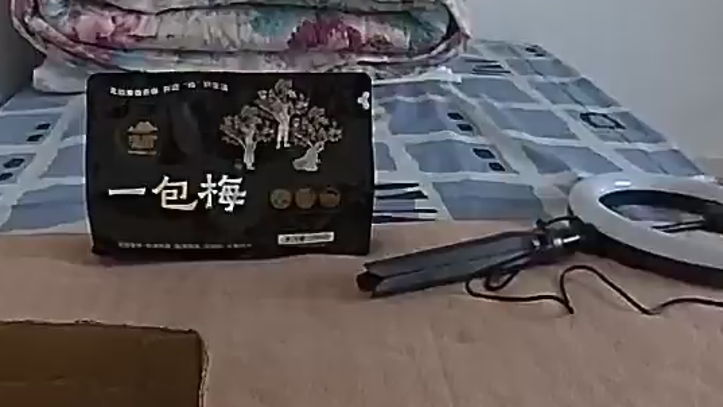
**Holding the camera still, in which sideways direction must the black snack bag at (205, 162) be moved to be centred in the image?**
right

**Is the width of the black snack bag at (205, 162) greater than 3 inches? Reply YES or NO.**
YES

